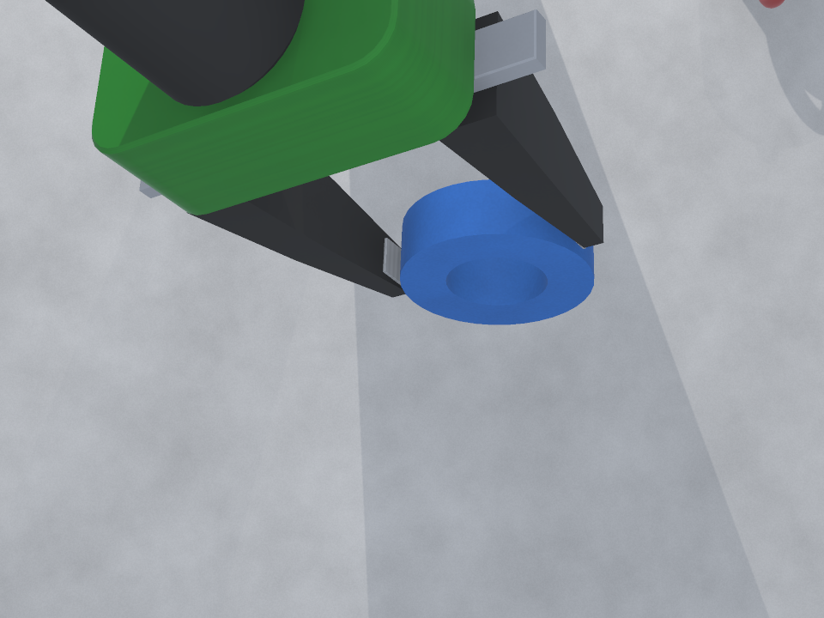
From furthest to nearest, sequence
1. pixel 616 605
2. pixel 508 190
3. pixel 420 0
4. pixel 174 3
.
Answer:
1. pixel 616 605
2. pixel 508 190
3. pixel 420 0
4. pixel 174 3

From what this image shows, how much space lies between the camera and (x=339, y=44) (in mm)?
360

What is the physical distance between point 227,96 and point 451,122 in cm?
5.5

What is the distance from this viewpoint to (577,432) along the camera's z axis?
81.3 cm

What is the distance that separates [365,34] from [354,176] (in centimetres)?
47.5

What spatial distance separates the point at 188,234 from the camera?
827 millimetres

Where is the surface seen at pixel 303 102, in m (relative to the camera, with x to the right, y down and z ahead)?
(-0.026, -0.050, 0.368)

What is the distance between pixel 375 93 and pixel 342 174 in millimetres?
469

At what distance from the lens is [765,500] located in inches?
31.83

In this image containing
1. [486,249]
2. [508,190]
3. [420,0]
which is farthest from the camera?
[486,249]

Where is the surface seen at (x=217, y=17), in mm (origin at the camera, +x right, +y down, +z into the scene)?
(-45, -67, 350)

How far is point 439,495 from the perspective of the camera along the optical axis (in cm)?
80.9

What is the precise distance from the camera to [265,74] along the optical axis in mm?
369

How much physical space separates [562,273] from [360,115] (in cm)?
12.2

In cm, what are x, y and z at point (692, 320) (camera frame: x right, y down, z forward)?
(15.1, 0.6, 82.0)

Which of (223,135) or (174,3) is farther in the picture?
(223,135)

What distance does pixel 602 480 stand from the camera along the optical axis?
810mm

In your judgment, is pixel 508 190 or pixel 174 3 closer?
pixel 174 3

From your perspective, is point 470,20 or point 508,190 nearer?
point 470,20

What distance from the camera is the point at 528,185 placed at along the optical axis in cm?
42.0

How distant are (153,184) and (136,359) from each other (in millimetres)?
426

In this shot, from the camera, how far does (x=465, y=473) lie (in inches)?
31.92
